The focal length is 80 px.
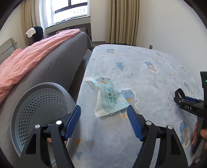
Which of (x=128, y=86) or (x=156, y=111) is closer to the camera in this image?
(x=156, y=111)

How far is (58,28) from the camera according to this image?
1489 mm

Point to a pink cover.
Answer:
(28,56)

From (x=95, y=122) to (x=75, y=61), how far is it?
621mm

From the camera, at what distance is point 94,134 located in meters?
0.14

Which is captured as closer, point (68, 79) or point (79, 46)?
point (68, 79)

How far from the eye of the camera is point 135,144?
11.8cm

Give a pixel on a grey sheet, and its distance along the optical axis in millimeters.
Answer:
[62,60], 439 millimeters

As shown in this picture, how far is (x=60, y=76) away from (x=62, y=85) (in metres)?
0.07

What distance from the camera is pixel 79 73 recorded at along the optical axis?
1026mm

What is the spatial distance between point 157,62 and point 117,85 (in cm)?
29.3

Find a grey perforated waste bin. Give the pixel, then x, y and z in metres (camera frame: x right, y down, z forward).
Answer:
[38, 111], at (-0.272, 0.095, 0.239)

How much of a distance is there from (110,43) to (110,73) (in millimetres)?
1702

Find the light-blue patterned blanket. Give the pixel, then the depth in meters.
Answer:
[148, 72], 0.268 meters

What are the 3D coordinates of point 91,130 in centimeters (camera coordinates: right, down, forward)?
(-2.4, 8.4, 14.2)

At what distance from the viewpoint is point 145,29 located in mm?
1005

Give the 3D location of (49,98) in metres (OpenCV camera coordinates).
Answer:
(-0.204, 0.039, 0.247)

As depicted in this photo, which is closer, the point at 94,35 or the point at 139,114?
the point at 139,114

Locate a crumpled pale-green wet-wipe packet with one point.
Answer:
(108, 96)

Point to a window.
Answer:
(70, 11)

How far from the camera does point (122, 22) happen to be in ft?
4.05

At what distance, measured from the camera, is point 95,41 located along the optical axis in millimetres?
1748

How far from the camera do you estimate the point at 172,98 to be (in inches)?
7.36
